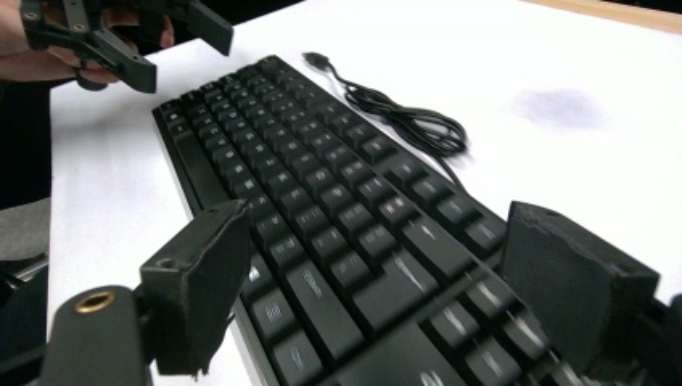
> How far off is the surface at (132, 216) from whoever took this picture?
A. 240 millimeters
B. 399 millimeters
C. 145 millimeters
A
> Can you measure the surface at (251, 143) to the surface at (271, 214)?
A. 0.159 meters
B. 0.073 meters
B
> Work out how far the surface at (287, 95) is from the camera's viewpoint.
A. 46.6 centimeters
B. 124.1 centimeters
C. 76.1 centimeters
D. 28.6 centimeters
D
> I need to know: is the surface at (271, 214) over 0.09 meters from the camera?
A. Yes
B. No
A
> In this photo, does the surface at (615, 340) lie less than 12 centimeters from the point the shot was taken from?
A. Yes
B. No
A
